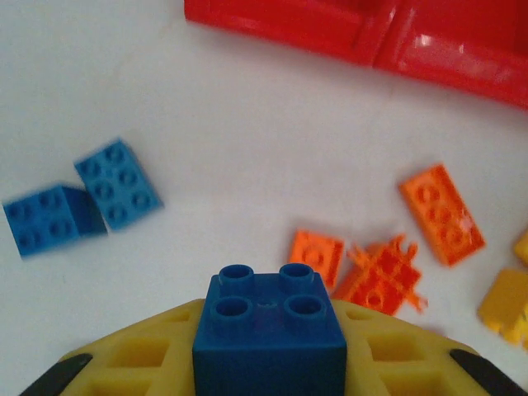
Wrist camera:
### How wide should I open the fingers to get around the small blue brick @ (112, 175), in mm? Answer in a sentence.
The estimated width of the small blue brick @ (112, 175) is 32 mm.

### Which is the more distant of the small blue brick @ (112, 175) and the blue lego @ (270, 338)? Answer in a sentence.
Measured from the camera, the farther of the small blue brick @ (112, 175) and the blue lego @ (270, 338) is the small blue brick.

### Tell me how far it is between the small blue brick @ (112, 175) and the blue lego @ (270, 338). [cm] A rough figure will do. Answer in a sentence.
The distance from the small blue brick @ (112, 175) to the blue lego @ (270, 338) is 16 cm.

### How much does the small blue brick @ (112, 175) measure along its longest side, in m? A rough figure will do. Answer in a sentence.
At its longest, the small blue brick @ (112, 175) measures roughly 0.05 m.

